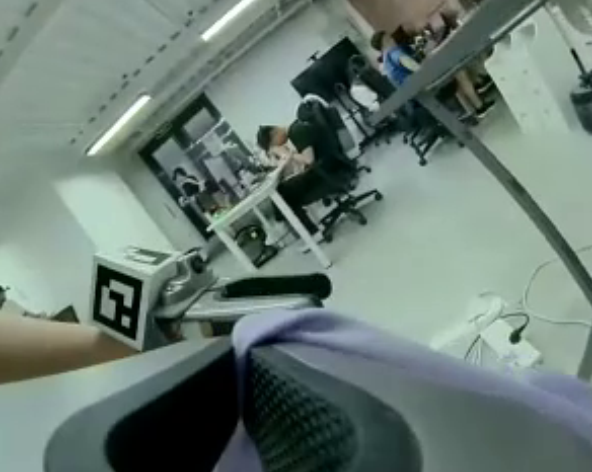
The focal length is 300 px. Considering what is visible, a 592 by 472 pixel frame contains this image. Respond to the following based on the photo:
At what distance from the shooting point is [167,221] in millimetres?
4924

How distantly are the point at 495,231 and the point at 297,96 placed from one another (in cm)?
392.1

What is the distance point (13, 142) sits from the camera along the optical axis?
2.447 meters

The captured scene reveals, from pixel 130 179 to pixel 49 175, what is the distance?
1.655m

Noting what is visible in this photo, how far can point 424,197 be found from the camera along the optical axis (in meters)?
2.220

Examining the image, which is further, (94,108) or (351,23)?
(351,23)

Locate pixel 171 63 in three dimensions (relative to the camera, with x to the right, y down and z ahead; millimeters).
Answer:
(-1556, -2200, 3288)

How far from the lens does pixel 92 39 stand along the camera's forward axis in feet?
6.990

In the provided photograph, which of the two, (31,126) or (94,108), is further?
(94,108)

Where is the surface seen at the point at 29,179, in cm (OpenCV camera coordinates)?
(-343.3, -64.0, 299.9)

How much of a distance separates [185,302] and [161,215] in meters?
5.157

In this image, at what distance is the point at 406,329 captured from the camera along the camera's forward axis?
1314 millimetres

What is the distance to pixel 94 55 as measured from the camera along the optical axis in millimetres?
2360

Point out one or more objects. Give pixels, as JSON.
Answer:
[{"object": "cloth", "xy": [442, 363]}]

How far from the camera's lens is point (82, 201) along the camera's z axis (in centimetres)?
344.0

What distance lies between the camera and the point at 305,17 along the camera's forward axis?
4.137m

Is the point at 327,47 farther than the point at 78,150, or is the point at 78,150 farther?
the point at 327,47

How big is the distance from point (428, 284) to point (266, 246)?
2.053 meters
